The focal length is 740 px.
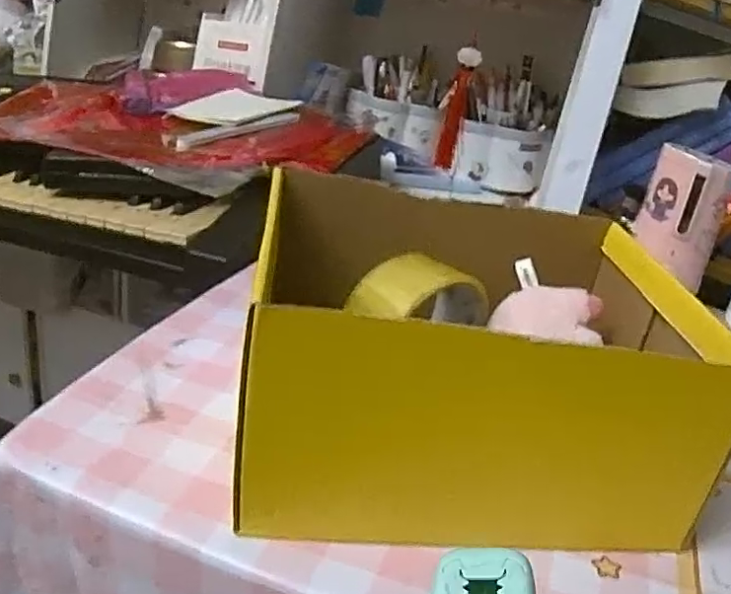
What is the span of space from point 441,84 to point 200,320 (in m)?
0.671

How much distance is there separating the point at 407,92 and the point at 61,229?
54.5cm

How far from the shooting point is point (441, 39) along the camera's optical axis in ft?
3.599

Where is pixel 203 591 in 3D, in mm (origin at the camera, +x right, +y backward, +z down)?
(-81, -327, 136)

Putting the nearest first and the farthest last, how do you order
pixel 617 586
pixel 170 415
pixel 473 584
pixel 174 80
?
pixel 473 584 < pixel 617 586 < pixel 170 415 < pixel 174 80

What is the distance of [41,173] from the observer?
0.688 m

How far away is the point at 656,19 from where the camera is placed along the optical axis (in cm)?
82.9

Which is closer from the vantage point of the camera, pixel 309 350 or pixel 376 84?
pixel 309 350

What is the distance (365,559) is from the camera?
0.329 metres

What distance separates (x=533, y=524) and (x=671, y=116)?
60.1 centimetres

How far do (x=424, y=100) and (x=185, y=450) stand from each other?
2.526 ft

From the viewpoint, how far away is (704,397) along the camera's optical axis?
0.318 m

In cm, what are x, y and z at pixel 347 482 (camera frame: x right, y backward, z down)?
(-0.9, -32.3, 8.2)

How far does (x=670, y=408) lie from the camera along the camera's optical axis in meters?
0.319

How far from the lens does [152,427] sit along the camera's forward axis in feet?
1.320

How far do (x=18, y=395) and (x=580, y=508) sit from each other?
1.220m

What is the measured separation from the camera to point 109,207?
685 millimetres

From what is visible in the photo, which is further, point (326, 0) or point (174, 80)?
point (326, 0)

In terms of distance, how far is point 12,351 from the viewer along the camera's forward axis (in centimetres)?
125.8

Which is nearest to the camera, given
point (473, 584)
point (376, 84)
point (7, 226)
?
point (473, 584)

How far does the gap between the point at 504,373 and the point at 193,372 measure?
23.0 cm

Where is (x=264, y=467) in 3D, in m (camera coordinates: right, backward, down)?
(-0.045, -0.316, 0.073)

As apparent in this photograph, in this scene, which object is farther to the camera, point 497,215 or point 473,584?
point 497,215
